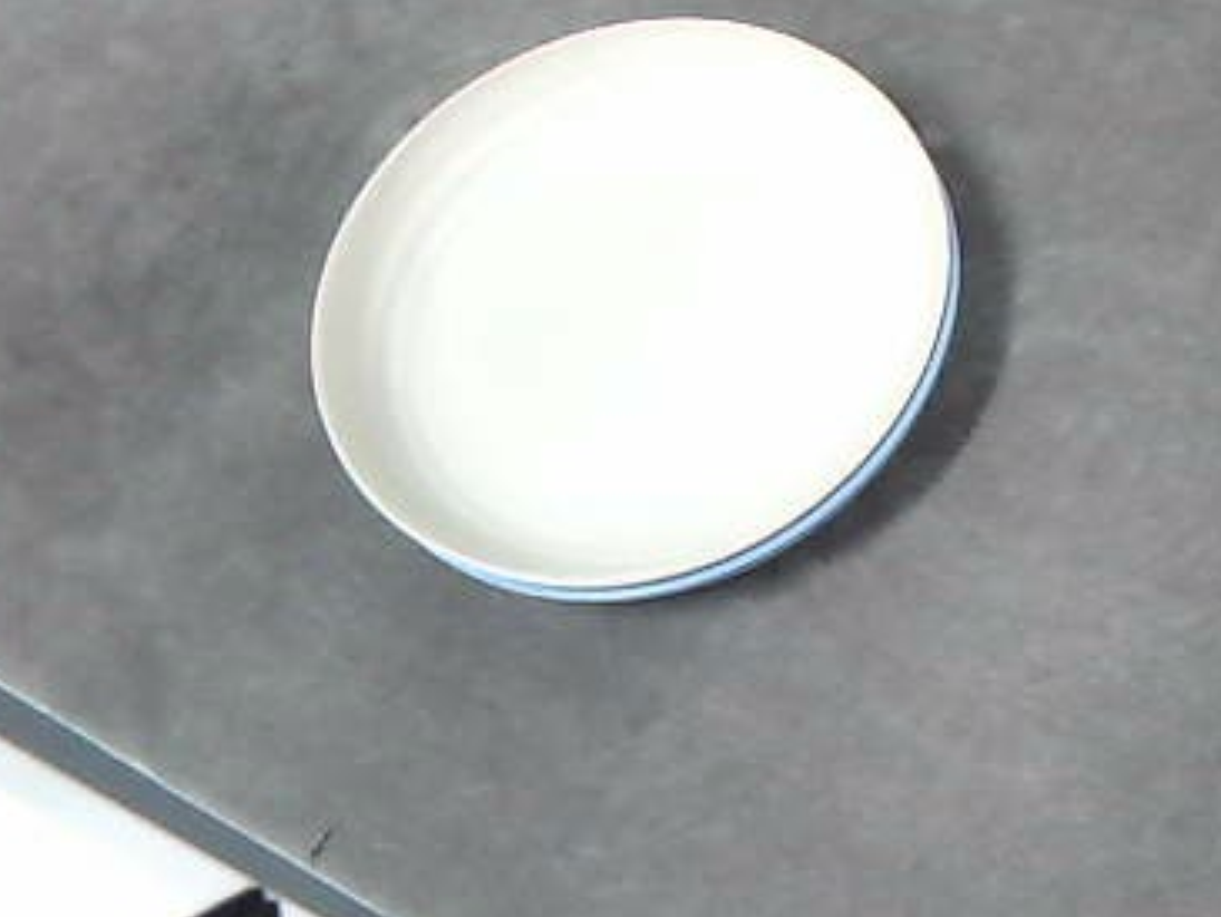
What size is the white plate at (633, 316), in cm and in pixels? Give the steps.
Actual size ≈ 20.1 cm
Edge pixels: (412, 533), (866, 78)
Size in the image = √((866 − 412)² + (533 − 78)²) = 643 px
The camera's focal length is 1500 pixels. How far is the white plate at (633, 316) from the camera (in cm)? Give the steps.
Distance from the camera = focal length × actual size / size in the image = 1500 × 20.1 / 643 = 46.9 cm
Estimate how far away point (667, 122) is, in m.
0.51
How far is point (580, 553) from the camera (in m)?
0.45
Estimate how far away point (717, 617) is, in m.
0.45
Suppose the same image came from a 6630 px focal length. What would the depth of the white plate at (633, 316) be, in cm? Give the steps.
Distance from the camera = focal length × actual size / size in the image = 6630 × 20.1 / 643 = 207.3 cm
